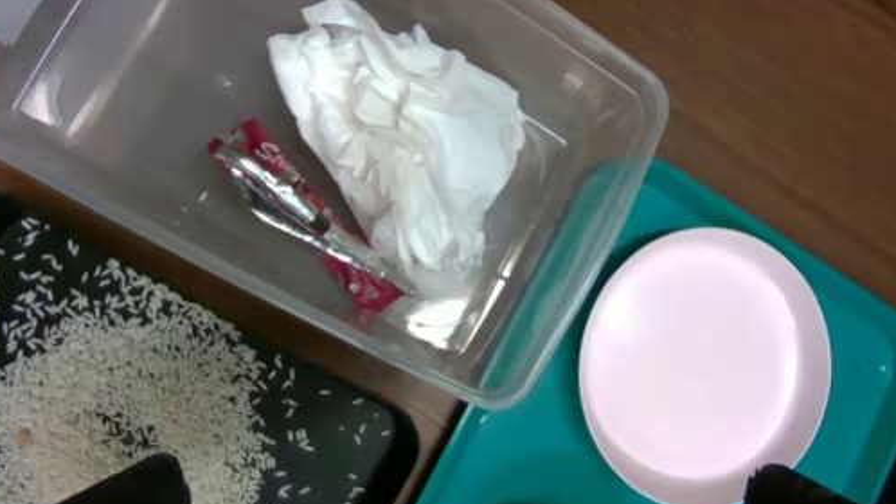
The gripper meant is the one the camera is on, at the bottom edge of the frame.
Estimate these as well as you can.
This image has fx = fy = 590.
> Which one's closer to my fingers, the teal tray near [522, 468] or the red wrapper near [373, 294]? Return JSON.
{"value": "red wrapper"}
